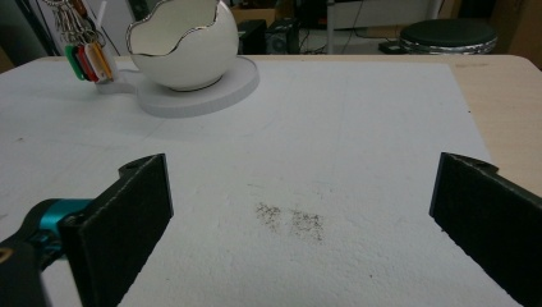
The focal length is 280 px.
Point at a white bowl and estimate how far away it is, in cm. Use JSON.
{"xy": [183, 41], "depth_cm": 28.9}
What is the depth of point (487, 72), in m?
0.377
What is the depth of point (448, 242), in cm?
17.1
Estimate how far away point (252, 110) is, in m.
0.323
